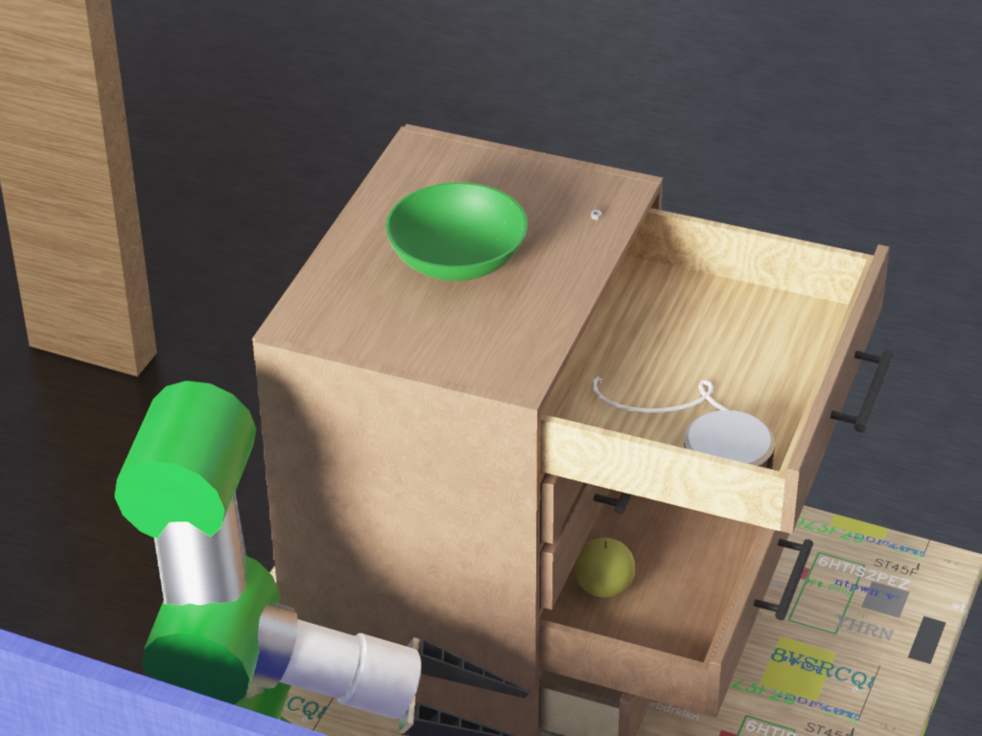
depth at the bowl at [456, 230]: 2.36 metres
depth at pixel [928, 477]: 3.80 metres
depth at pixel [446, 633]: 2.41 metres
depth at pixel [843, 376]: 2.26 metres
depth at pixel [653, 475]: 2.19 metres
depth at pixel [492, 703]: 2.45 metres
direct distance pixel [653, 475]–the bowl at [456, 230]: 0.35 metres
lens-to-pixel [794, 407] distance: 2.30 metres
